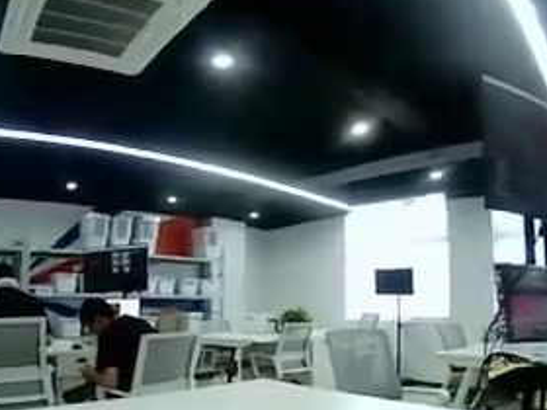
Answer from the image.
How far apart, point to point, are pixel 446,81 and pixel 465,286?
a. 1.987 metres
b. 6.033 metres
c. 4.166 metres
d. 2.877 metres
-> d
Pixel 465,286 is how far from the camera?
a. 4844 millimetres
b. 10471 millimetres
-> a
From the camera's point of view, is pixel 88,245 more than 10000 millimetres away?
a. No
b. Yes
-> a
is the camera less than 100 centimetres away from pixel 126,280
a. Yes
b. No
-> b
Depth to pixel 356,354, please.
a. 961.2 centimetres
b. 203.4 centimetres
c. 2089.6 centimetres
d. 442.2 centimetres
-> b
